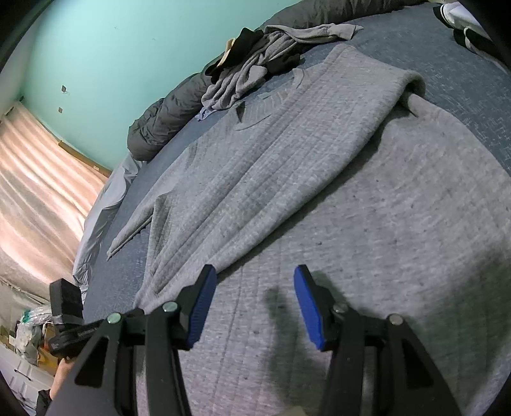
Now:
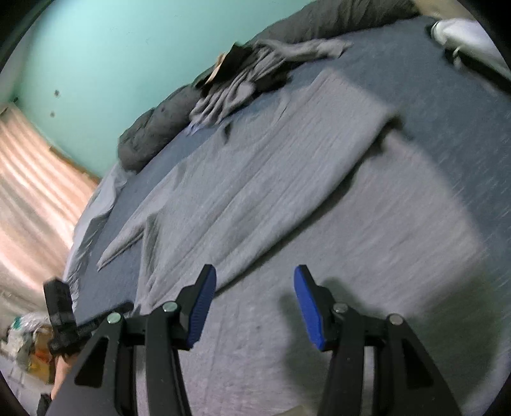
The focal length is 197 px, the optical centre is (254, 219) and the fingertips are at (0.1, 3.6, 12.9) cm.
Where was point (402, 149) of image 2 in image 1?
[426, 110]
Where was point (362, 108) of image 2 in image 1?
[381, 74]
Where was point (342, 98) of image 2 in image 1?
[359, 68]
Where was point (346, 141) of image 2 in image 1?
[367, 106]
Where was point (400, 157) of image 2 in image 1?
[426, 117]
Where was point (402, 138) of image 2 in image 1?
[424, 101]
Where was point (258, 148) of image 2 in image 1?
[273, 119]
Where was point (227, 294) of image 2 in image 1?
[234, 277]
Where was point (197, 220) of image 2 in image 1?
[206, 195]
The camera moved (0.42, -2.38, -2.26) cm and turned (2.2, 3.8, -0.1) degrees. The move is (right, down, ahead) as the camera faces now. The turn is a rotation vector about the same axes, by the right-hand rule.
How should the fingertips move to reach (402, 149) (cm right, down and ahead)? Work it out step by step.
Same point in image 1: (426, 110)
Lens distortion: too large to triangulate
Depth by eye ≈ 13.4 cm
Right of the camera ≈ 13.6 cm
Down from the camera ≈ -6.4 cm
Offset = (right, down, depth) - fingertips = (13.6, -6.4, 13.4) - (0.1, 3.6, 12.9) = (13.5, -10.0, 0.5) cm
If I closed now, would that point be between the fingertips? no
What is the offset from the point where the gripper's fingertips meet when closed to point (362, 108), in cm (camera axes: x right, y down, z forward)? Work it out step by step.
Same point in image 1: (381, 74)
Lens distortion: too large to triangulate
Depth by eye ≈ 18.1 cm
Right of the camera ≈ 13.0 cm
Down from the camera ≈ -13.4 cm
Offset = (right, down, depth) - fingertips = (13.0, -13.4, 18.1) - (0.1, 3.6, 12.9) = (12.9, -17.0, 5.2) cm
If I closed now, would that point be between the fingertips? no
